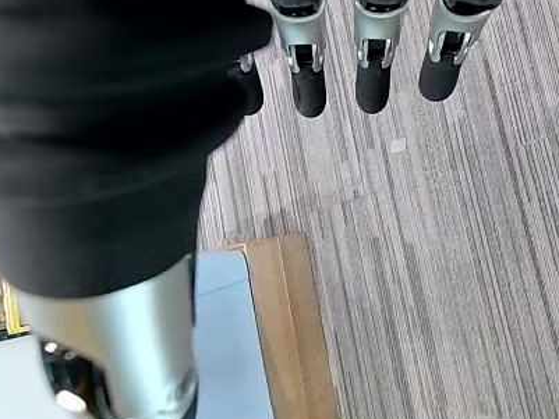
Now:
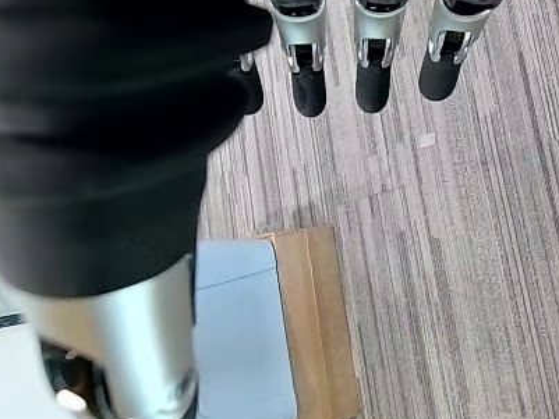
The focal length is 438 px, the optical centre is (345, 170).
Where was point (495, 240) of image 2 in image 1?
[467, 243]
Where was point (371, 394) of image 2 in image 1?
[349, 403]
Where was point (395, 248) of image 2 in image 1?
[369, 254]
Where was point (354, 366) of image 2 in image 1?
[332, 375]
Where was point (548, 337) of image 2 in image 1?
[521, 338]
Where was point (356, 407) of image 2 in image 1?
[334, 416]
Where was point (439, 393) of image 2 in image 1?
[417, 398]
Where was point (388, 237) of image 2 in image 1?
[362, 243]
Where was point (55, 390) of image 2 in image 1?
on the gripper
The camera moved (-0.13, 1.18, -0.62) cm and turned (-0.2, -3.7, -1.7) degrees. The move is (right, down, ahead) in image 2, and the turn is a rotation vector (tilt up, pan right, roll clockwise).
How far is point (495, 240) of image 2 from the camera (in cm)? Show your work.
In image 1: (467, 243)
Lens distortion: small
Corrected for the turn = (467, 243) rotated by (0.2, 3.7, 1.7) degrees = (496, 247)
Parallax in y = 247 − 240 = 7 px, too small to triangulate
Estimated depth ≈ 71.1 cm
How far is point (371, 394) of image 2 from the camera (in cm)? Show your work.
In image 1: (349, 403)
Lens distortion: small
Corrected for the turn = (349, 403) rotated by (0.2, 3.7, 1.7) degrees = (370, 402)
Parallax in y = 402 − 394 = 8 px, too small to triangulate
Estimated depth ≈ 100.3 cm
